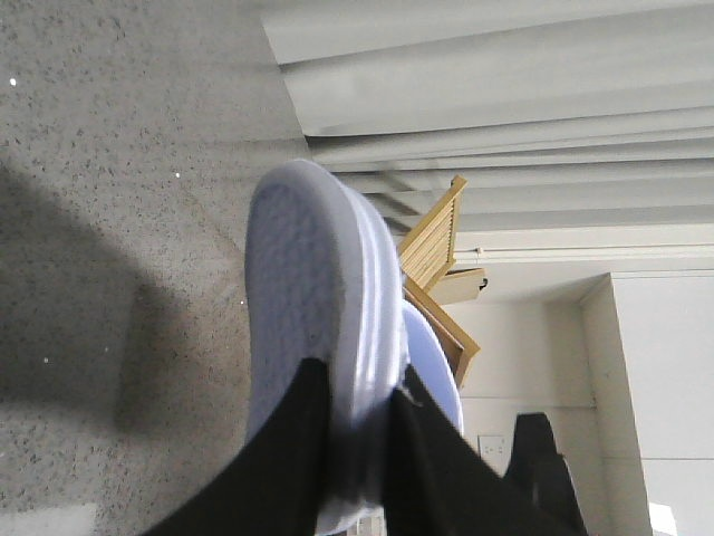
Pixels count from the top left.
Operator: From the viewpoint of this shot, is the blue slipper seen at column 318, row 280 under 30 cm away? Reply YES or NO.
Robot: YES
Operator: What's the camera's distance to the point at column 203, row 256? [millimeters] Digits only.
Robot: 488
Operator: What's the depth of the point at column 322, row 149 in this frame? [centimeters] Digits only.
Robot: 101.6
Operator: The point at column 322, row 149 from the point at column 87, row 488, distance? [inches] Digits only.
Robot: 30.5
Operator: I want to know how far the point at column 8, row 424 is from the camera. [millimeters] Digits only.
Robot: 254
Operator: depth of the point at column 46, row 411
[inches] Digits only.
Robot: 11.0
